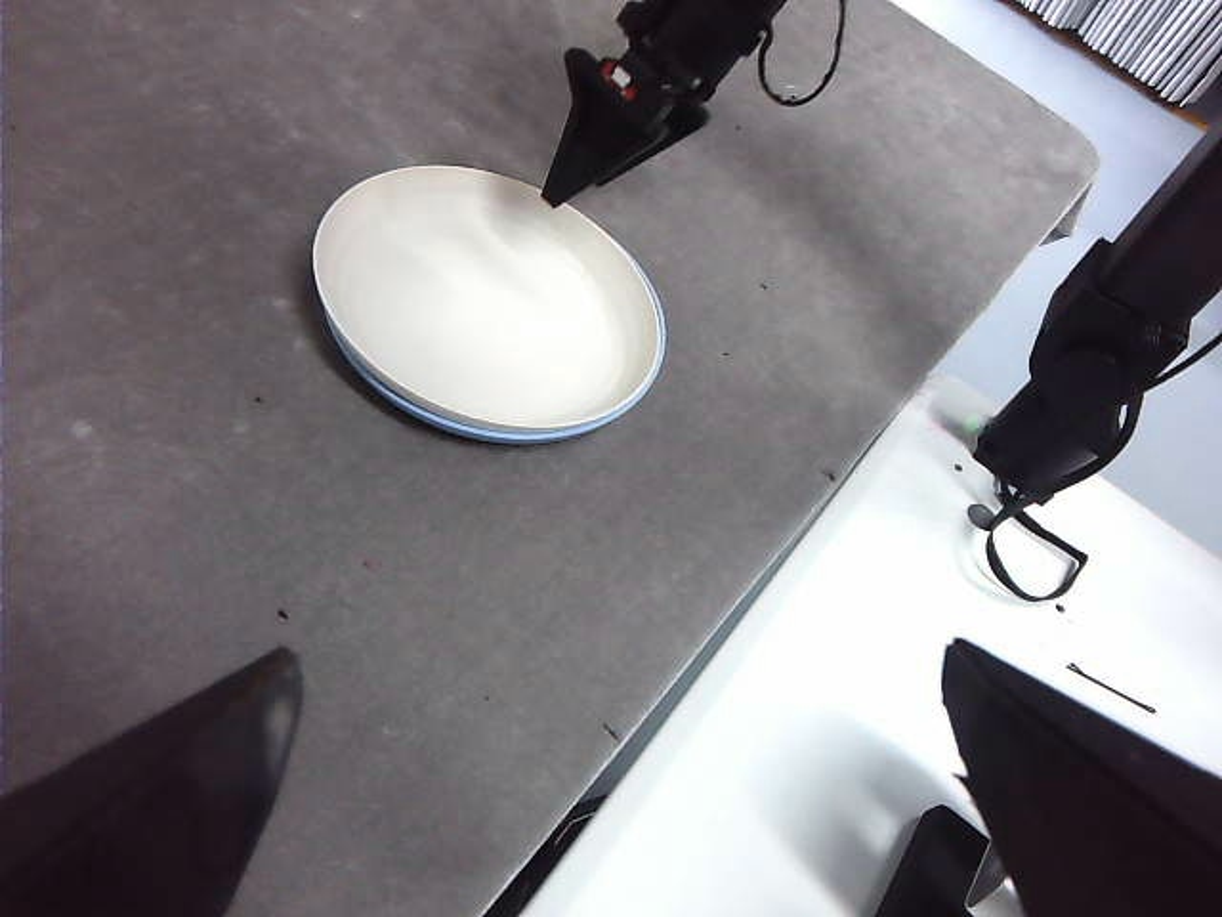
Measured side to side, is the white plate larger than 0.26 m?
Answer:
nope
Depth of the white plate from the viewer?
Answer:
0.527 m
